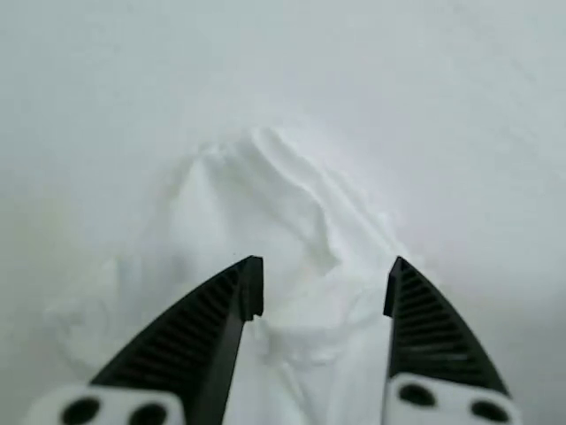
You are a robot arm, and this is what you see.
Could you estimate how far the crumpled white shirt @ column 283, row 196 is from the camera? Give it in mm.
The camera is 206 mm from the crumpled white shirt @ column 283, row 196.
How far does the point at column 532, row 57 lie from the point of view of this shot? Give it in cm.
Estimated at 19.2 cm.
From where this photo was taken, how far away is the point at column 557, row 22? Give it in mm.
About 190 mm.
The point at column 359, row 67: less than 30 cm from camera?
Yes
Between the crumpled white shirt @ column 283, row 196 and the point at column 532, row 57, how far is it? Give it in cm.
About 13.7 cm, straight-line.
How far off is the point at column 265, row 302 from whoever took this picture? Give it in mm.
I'd say 211 mm.
